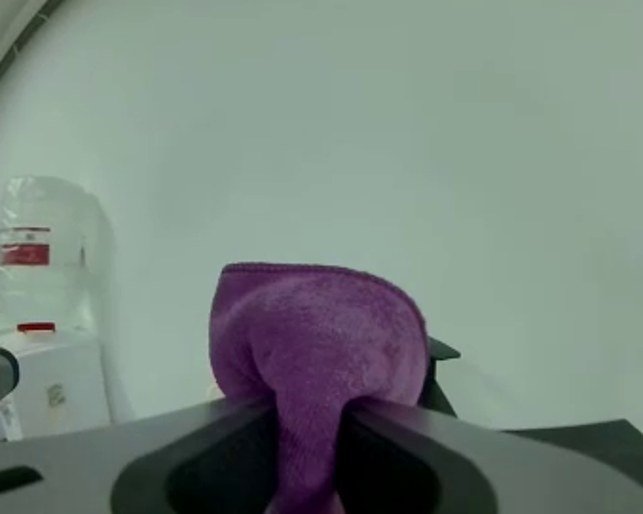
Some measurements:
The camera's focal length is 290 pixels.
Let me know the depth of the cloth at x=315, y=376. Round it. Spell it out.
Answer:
nine centimetres
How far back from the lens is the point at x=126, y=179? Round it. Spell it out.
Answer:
sixty-nine centimetres
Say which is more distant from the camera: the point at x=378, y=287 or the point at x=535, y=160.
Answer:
the point at x=535, y=160
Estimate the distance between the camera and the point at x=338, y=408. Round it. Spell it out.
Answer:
nine centimetres
